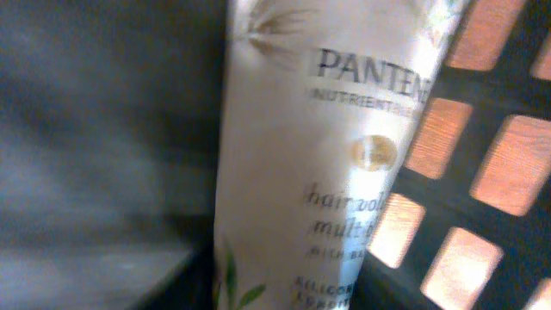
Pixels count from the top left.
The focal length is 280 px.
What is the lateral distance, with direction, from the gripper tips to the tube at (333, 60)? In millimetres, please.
13 mm to the right or so.
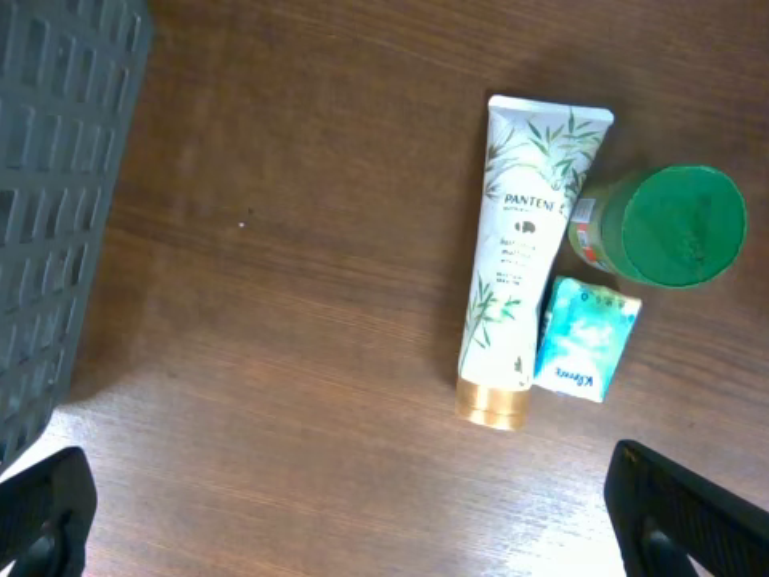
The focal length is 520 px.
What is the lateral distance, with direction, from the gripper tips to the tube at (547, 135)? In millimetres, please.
121 mm to the right or so.
